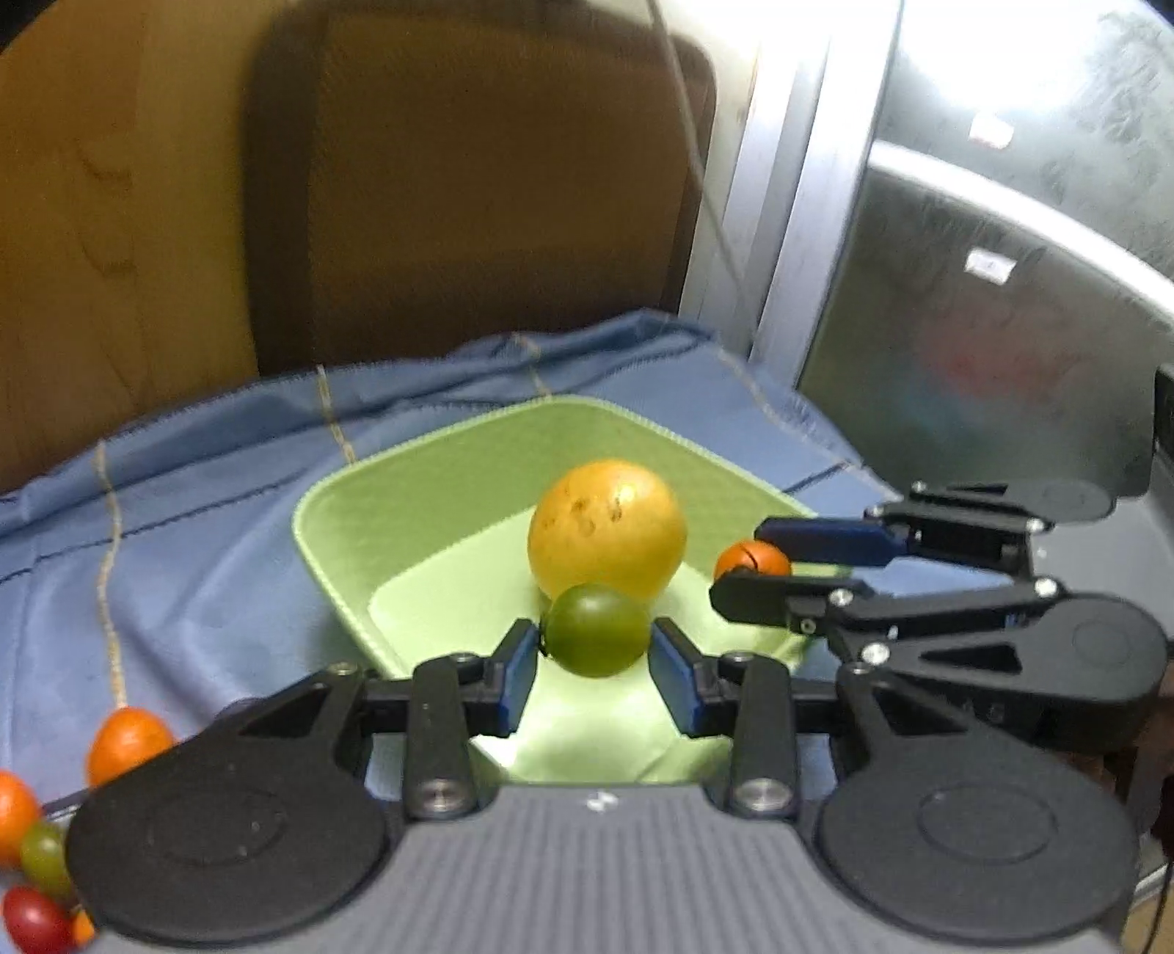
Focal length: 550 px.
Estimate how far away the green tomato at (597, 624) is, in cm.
14.3
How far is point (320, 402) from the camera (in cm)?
30.9
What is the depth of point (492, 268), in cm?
36.8
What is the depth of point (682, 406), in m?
0.401
